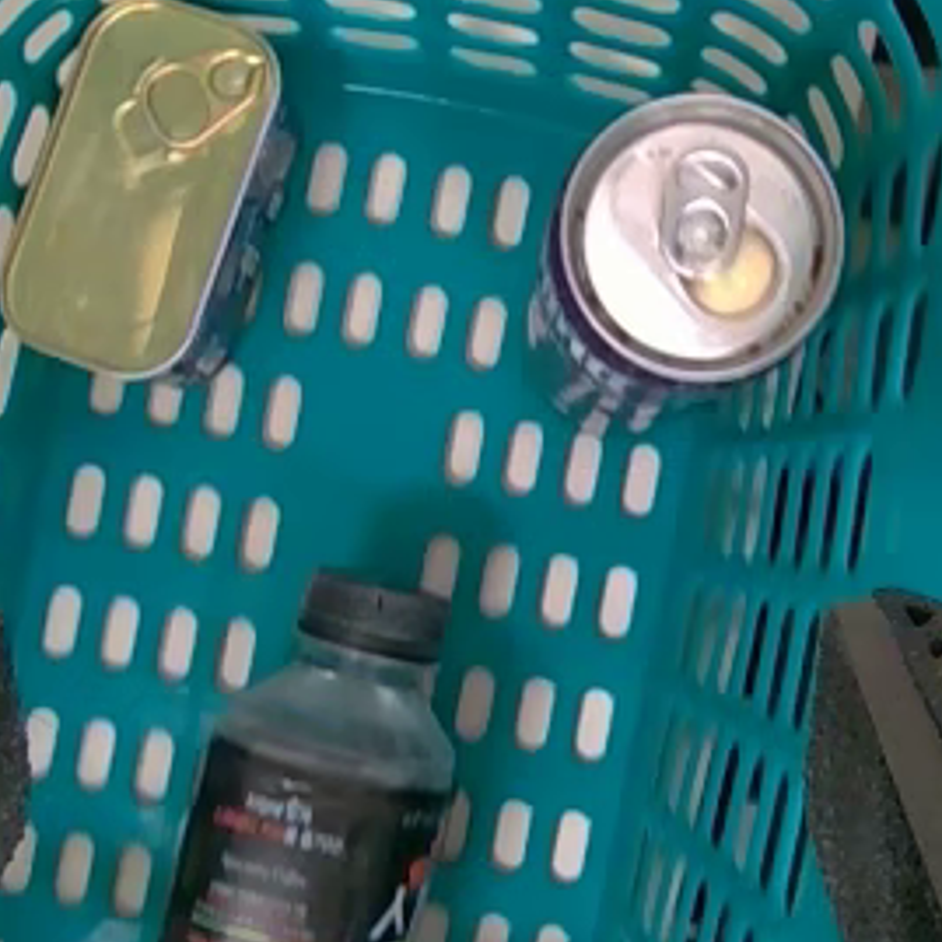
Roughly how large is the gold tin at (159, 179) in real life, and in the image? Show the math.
Real span ~ 10.0 cm
Opposite edges: (97, 368), (214, 16)
Span in the image = sqrt((214 - 97)**2 + (368 - 16)**2) = 371 px
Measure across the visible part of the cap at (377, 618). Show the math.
Real span ~ 3.8 cm
Opposite edges: (304, 599), (443, 635)
Span in the image = sqrt((443 - 304)**2 + (635 - 599)**2) = 144 px
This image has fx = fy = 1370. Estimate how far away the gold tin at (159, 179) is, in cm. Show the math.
Distance = focal length * real span / span in the image = 1370 * 10.0 / 371 = 36.9 cm
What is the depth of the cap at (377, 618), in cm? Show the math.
Distance = focal length * real span / span in the image = 1370 * 3.8 / 144 = 36.2 cm
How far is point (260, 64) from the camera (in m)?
0.36
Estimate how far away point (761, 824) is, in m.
0.29
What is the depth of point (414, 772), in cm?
34.9
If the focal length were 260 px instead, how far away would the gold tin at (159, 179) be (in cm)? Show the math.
Distance = focal length * real span / span in the image = 260 * 10.0 / 371 = 7.0 cm
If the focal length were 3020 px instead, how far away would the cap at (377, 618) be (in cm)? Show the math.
Distance = focal length * real span / span in the image = 3020 * 3.8 / 144 = 79.7 cm
